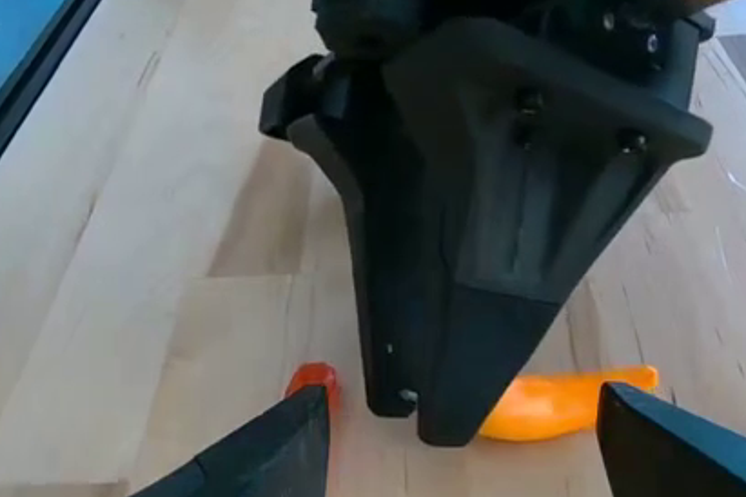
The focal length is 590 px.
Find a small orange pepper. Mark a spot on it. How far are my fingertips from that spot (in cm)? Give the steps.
Where the fingertips would meet: pixel (475, 408), depth ≈ 10.9 cm
Small orange pepper: pixel (547, 405), depth ≈ 15.1 cm
Forward = object depth - fingertip depth = 15.1 - 10.9 = 4.2 cm
Right of the fingertips ≈ 2.2 cm
Down from the fingertips ≈ 0.6 cm
Distance = √(forward² + right² + down²) = √(4.2² + 2.2² + 0.6²) = 4.8 cm
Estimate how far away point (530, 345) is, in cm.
12.6
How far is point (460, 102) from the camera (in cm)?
10.0
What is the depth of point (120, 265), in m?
0.201
